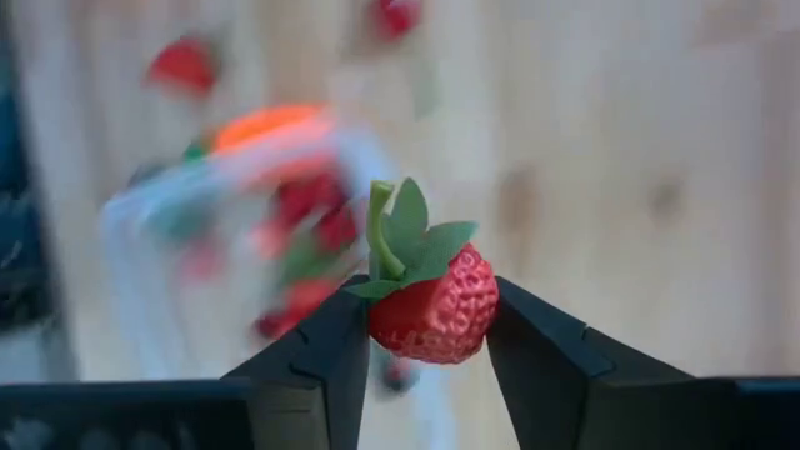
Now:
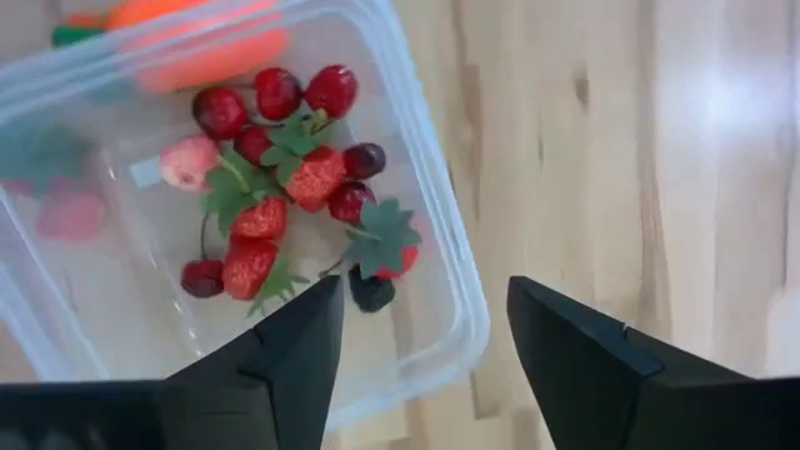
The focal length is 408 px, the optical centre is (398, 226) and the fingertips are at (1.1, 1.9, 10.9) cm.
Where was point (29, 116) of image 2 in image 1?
[170, 208]
